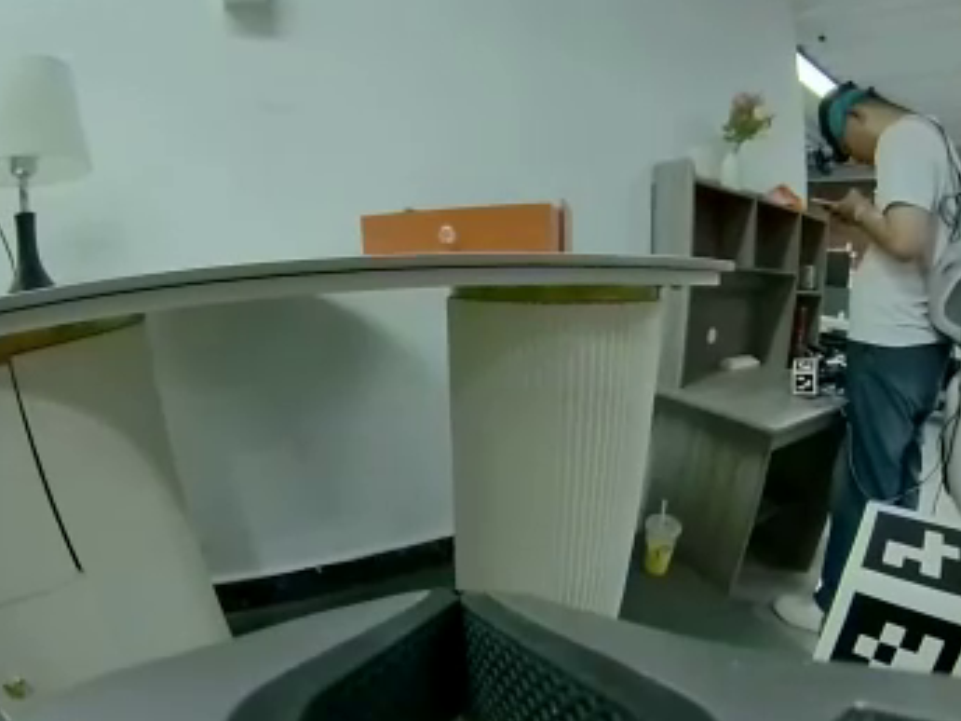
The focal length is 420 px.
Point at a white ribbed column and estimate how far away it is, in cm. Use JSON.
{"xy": [551, 370], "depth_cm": 43.9}
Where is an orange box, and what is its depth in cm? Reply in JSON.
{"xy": [476, 227], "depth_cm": 45.7}
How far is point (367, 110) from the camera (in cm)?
72.9
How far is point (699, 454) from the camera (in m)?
0.98
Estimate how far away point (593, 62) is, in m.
0.86
